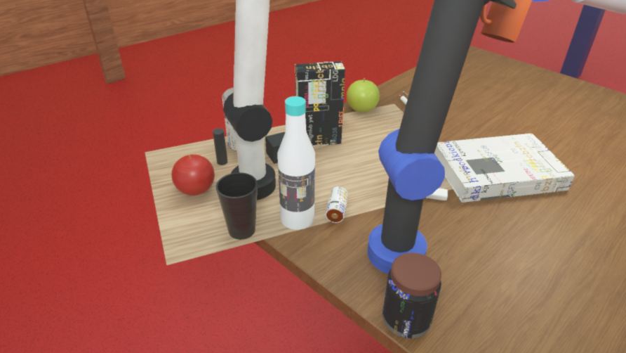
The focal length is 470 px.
Would the bottle located at <296, 169> be farther from the viewpoint than the jar located at <411, 294>?
yes
What's the z-distance of the battery located at <337, 204> from the camera (cm)? A rough figure will do.
82 cm
So how far is the spot at pixel <20, 267> from the cylinder located at <220, 146> (cm)? A rough figure will do.
123 cm
Which is more close to camera, the spot at pixel <490, 117> or the cylinder located at <220, 146>?
the cylinder located at <220, 146>
Depth of the spot at pixel <123, 292> from the viewer (cm)? A rough figure will do.
162 cm
